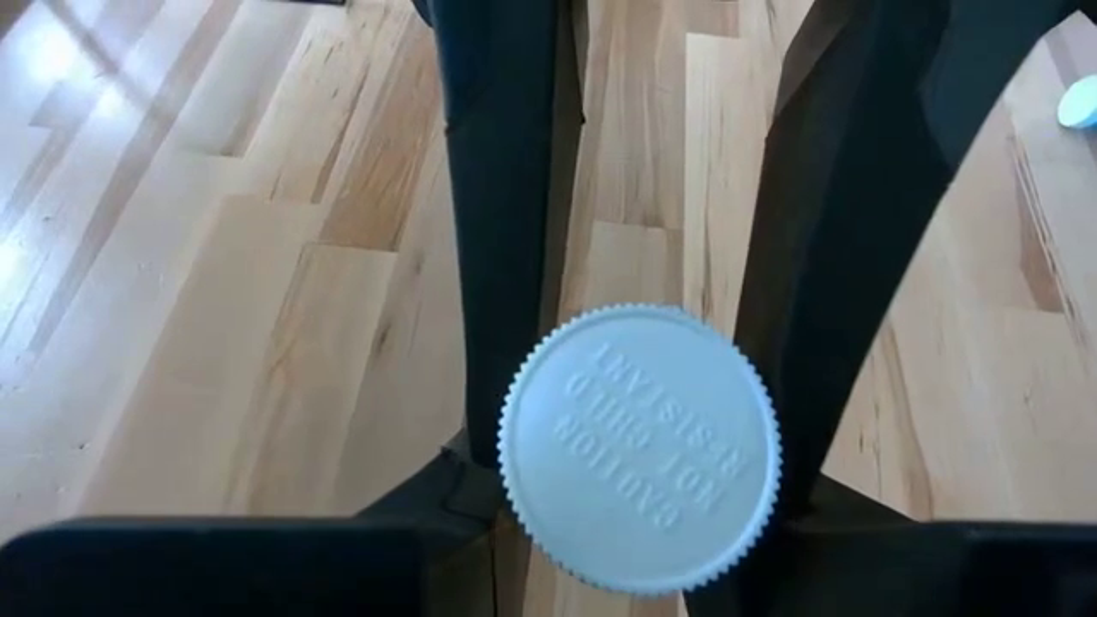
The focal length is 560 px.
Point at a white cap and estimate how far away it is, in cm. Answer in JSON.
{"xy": [641, 444], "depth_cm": 5.9}
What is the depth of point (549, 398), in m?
0.061
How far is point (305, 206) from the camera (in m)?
0.265
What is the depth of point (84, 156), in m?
0.274
